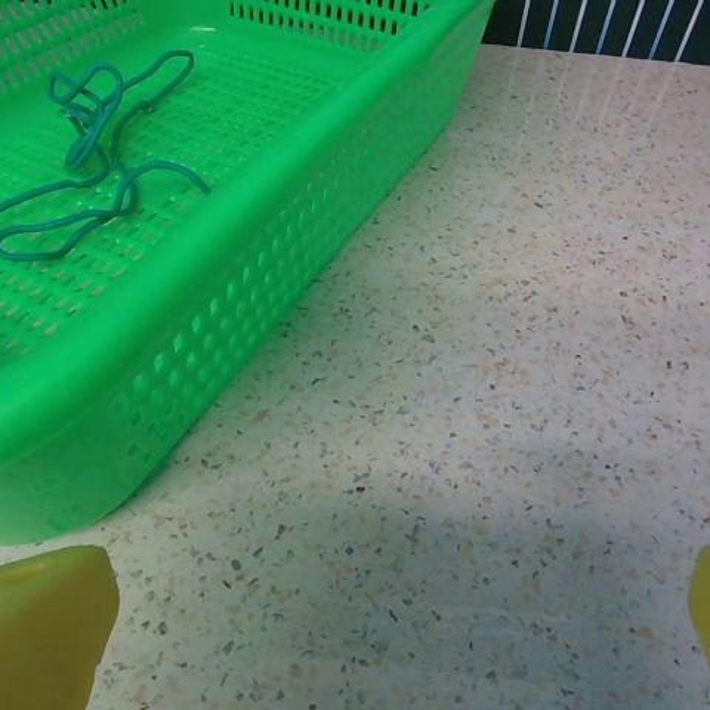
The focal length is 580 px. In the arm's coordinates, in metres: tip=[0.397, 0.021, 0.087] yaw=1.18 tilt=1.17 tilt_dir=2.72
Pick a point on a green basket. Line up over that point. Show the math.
Green basket: at (67, 370)
Where the gripper would land: (380, 682)
Error right in the image ≈ -0.054 m
Error up in the image ≈ 0.022 m
Image right, in the arm's axes = (cos(yaw), sin(yaw)) = (cos(1.18), sin(1.18)) = (0.381, 0.925)
Image up, in the arm's axes = (-sin(yaw), cos(yaw)) = (-0.925, 0.381)
Move = error right × image right + error up × image up = -0.054 × (0.381, 0.925) + 0.022 × (-0.925, 0.381) = (-0.041, -0.042) m
Target = tip + move = (0.397, 0.021) + (-0.041, -0.042) = (0.356, -0.021) m
Length of the move = √((-0.041)² + (-0.042)²) = 0.059 m
Lined up already (within 0.02 m)? 0.059 ≥ 0.02, so no
